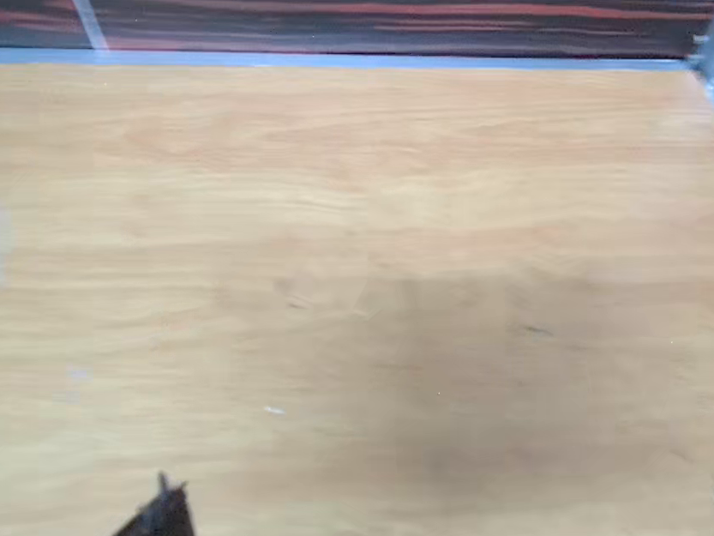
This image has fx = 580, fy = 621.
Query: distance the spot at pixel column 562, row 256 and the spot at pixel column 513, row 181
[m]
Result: 0.062 meters
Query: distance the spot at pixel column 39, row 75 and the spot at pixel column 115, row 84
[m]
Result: 0.050 meters
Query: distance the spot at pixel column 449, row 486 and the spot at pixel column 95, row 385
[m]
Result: 0.169 meters
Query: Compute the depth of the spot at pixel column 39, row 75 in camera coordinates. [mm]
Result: 426 millimeters
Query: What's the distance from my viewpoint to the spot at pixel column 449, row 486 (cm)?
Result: 26.8 centimeters
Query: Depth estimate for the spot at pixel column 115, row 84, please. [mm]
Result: 422 millimeters
